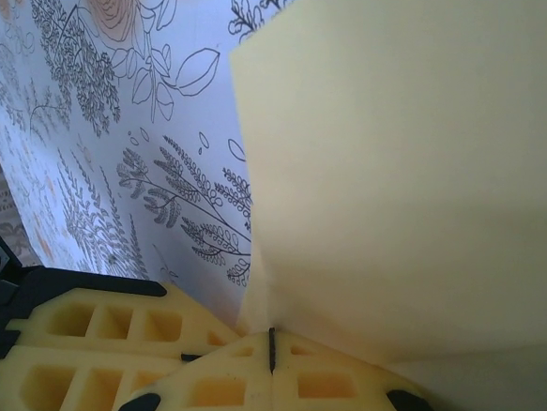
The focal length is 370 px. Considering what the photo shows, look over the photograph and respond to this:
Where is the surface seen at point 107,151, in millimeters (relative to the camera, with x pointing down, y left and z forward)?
(-22, 67, 147)

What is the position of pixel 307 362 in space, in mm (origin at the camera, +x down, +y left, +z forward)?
(31, -7, 72)

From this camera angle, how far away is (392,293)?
0.061m

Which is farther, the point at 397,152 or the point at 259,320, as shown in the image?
the point at 259,320

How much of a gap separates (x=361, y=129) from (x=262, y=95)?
0.023 metres

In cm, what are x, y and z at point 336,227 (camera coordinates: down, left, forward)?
(0.4, -1.1, 6.5)

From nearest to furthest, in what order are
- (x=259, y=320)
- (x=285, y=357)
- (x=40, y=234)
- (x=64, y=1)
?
(x=285, y=357)
(x=259, y=320)
(x=64, y=1)
(x=40, y=234)

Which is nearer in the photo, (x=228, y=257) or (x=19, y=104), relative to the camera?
(x=228, y=257)

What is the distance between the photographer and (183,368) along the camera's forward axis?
0.071 metres

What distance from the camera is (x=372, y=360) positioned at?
0.236 ft

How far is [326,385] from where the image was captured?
0.071 meters

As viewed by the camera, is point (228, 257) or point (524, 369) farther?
point (228, 257)

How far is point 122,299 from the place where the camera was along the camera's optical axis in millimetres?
104

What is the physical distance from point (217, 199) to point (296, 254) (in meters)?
0.030

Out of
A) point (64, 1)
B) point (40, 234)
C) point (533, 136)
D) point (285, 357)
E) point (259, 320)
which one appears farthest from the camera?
point (40, 234)

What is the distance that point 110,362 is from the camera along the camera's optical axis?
0.286ft

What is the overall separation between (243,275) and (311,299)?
0.026 m

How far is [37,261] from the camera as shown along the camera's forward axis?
0.583 metres

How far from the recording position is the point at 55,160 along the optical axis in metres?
0.227

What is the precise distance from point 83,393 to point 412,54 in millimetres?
93

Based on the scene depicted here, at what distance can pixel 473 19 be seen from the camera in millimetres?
41

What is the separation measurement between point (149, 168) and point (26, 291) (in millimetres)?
50
